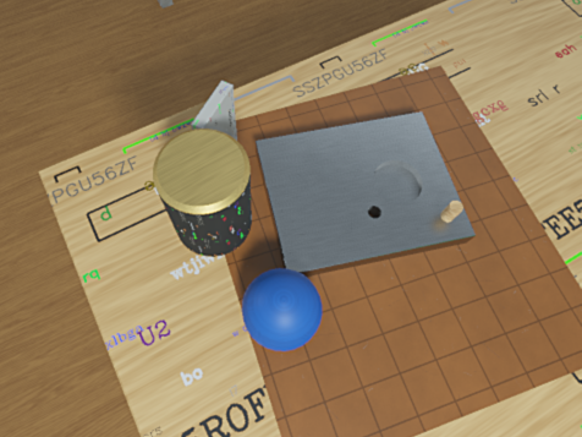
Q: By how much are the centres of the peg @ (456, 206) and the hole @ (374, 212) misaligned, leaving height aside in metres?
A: 0.069
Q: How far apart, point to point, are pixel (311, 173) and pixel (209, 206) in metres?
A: 0.146
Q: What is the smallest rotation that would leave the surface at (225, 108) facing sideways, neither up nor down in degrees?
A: 1
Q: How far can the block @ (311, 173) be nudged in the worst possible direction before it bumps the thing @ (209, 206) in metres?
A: 0.019
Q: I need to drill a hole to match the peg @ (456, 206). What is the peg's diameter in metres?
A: 0.012
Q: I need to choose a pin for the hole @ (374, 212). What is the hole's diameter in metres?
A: 0.013
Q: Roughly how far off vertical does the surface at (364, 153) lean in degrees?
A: 90
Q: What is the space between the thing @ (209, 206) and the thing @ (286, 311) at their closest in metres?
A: 0.041
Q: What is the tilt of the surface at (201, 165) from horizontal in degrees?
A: 0
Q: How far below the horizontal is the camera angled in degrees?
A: 67
